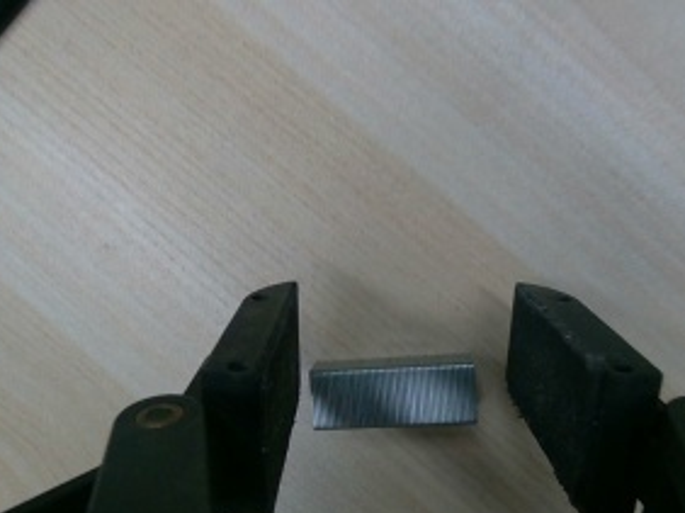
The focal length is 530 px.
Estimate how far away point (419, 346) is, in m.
0.12
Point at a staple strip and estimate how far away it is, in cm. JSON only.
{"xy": [397, 392], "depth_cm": 10.7}
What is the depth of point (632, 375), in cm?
6.7
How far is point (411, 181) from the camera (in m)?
0.11
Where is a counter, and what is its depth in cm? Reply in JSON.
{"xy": [88, 220], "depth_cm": 12.2}
